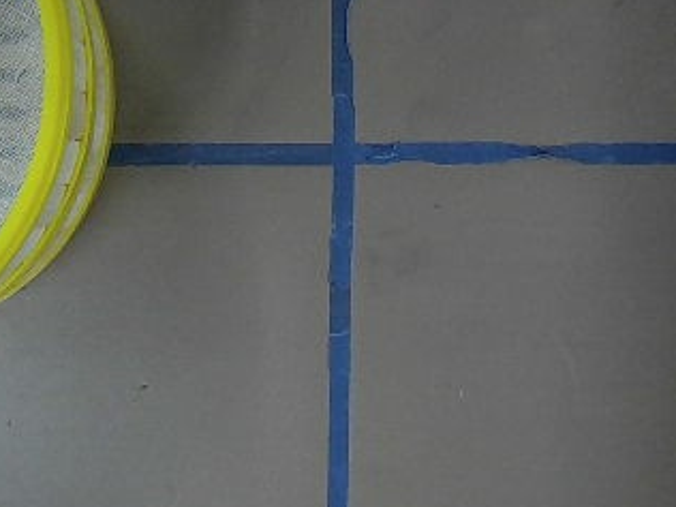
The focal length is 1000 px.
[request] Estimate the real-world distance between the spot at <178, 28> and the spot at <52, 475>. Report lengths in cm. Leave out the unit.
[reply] 21.8
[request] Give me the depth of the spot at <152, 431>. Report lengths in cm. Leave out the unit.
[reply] 46.9
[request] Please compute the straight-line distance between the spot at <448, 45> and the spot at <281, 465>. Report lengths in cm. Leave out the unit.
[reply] 21.0
